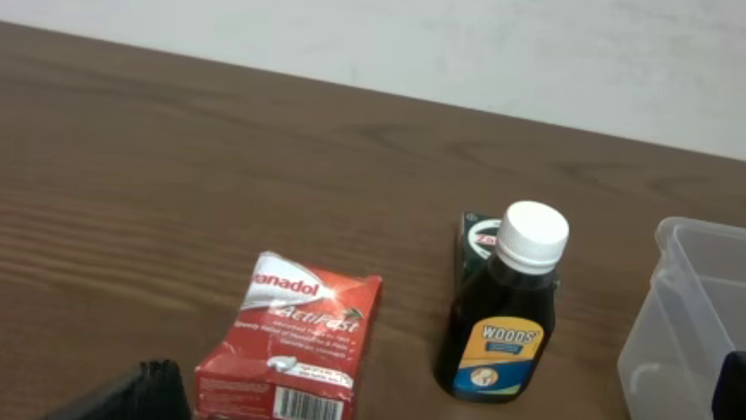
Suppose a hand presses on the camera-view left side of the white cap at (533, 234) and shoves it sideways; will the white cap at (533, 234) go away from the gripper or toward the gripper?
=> away from the gripper
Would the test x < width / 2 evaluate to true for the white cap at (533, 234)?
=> no
